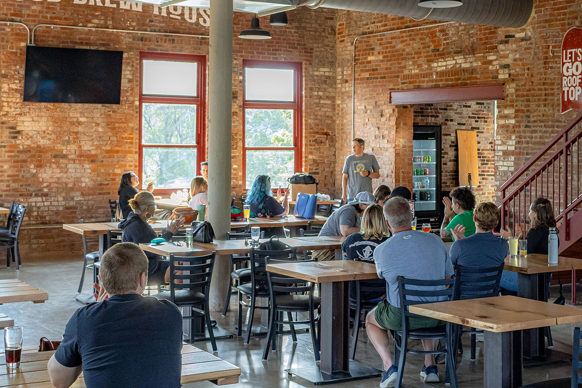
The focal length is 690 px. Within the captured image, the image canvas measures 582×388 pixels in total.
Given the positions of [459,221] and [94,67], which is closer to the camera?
[459,221]

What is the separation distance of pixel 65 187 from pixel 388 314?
768 centimetres

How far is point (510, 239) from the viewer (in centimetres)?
604

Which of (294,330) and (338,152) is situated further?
(338,152)

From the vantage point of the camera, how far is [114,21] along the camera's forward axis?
11.4 metres

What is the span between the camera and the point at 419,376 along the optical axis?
5359mm

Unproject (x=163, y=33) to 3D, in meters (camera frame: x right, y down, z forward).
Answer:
(-2.17, -2.73, 11.75)

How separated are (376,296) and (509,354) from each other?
2146 mm

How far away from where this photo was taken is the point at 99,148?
1141cm

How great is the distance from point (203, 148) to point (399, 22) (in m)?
4.03

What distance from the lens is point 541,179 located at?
31.4 ft

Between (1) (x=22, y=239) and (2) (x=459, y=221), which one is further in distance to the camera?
(1) (x=22, y=239)

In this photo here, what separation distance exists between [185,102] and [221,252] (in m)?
6.14

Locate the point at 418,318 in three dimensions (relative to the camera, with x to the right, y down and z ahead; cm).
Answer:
(89, 87, 481)

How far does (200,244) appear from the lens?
6910mm

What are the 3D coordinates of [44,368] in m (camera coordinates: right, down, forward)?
(-1.08, 0.76, 3.02)

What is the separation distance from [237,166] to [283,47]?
236cm

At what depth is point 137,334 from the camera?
8.62 feet

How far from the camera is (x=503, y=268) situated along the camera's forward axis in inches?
217

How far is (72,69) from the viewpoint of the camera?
36.3 feet

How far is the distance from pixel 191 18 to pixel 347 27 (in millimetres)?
2908

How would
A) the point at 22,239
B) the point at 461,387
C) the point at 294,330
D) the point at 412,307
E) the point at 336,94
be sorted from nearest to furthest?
the point at 412,307 < the point at 461,387 < the point at 294,330 < the point at 22,239 < the point at 336,94

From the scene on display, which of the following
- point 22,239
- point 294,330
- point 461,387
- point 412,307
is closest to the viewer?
point 412,307
